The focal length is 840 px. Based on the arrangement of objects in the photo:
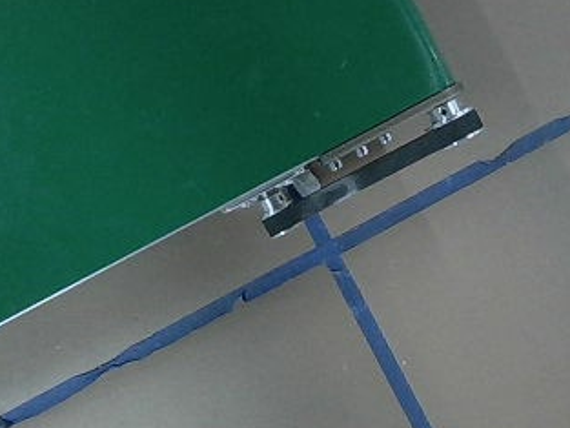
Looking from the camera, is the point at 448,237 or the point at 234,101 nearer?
the point at 234,101

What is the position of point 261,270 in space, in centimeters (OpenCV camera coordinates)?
(-1.3, 3.2, 47.6)

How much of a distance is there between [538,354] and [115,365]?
0.243 meters

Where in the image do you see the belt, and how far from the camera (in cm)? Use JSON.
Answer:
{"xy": [39, 148], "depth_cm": 39.6}

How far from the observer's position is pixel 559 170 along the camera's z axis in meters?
0.479

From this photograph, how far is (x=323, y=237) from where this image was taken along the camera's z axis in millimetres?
476

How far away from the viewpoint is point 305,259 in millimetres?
476

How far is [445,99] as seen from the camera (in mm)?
407

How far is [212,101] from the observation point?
39.9 centimetres

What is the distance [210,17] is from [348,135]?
85mm

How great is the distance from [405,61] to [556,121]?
0.124 meters

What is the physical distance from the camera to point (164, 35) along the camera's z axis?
39.8 cm

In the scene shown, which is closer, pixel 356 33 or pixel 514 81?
pixel 356 33

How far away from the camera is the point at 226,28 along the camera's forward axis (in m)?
0.399

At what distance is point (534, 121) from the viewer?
0.477 m

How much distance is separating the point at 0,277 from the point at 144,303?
96mm

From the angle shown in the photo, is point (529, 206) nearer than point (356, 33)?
No

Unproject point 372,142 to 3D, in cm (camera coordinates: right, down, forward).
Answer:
(4.3, -3.5, 41.4)
